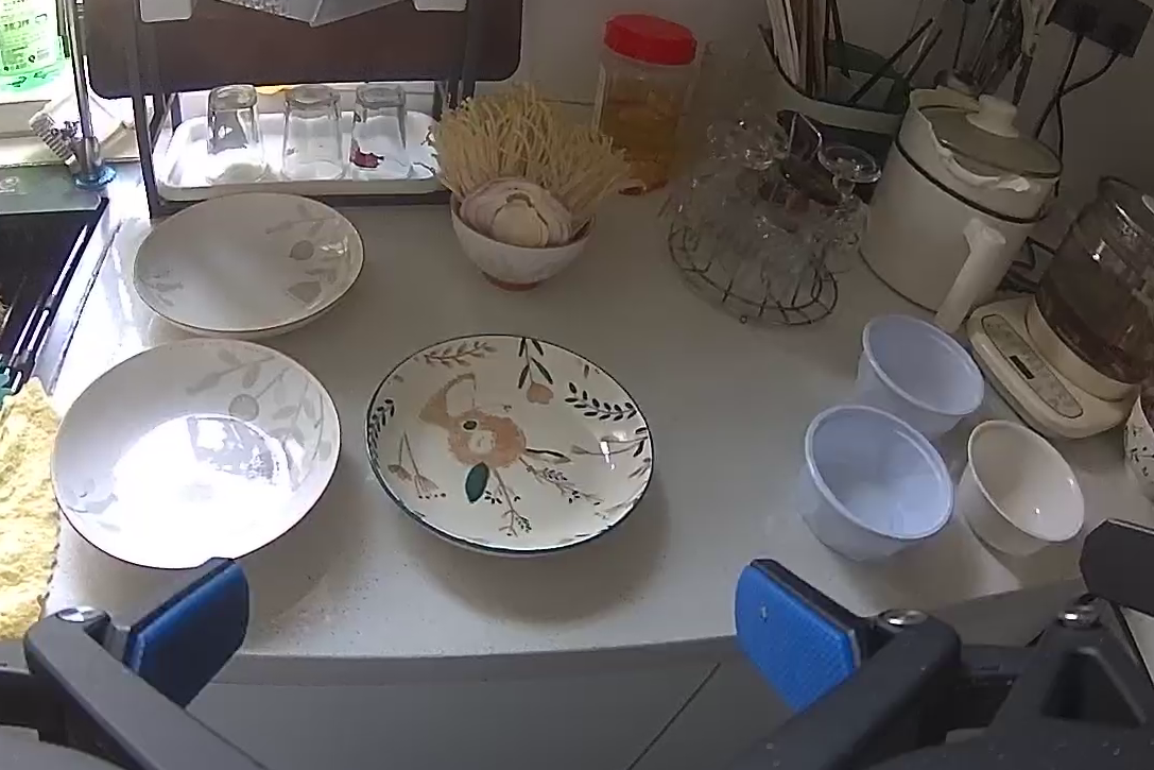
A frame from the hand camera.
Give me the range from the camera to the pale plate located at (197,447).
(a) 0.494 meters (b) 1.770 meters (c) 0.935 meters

a

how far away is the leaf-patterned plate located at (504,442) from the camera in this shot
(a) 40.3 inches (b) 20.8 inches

b

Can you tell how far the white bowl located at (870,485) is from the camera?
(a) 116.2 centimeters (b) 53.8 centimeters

b

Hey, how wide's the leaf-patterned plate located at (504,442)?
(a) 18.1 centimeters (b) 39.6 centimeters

a

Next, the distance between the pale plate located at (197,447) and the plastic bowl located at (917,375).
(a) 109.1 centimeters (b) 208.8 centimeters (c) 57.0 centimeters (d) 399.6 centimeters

c

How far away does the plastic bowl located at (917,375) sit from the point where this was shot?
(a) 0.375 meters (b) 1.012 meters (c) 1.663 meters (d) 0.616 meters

d

